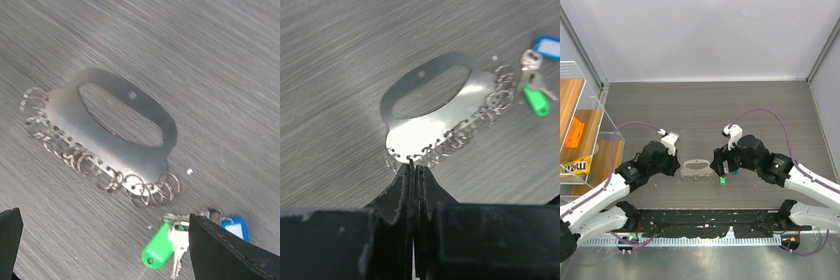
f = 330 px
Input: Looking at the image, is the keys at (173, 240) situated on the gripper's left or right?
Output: right
